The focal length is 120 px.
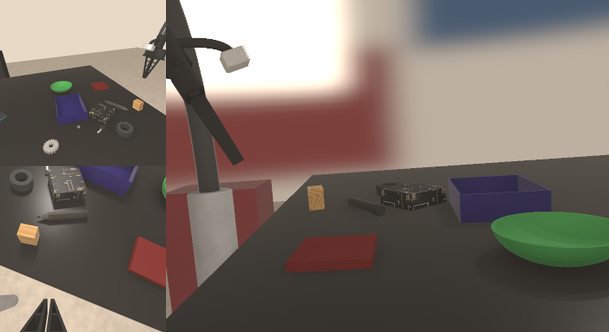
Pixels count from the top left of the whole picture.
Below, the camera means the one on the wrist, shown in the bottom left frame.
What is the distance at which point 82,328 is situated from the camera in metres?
0.907

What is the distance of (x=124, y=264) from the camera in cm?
27.6

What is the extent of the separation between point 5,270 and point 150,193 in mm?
1036

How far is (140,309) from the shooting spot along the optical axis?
0.824 ft

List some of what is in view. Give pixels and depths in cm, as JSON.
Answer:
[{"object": "key", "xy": [46, 170], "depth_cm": 31.4}, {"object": "box", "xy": [67, 184], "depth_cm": 28.1}, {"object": "tray", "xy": [108, 178], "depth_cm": 32.2}, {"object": "tile", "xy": [152, 262], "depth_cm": 28.5}, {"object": "marker", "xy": [65, 215], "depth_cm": 26.3}, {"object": "block", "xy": [28, 234], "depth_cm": 20.1}]

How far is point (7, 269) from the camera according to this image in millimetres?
885

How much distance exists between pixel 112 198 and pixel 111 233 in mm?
106

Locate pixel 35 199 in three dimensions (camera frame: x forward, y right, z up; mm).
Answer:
(275, -122, 123)

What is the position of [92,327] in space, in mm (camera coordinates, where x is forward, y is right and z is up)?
(932, 63, -609)

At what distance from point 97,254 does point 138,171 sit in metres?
0.320

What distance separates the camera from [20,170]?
272 millimetres

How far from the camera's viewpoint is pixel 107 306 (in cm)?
23.5

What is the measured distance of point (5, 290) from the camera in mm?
826

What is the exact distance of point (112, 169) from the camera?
37.9 cm
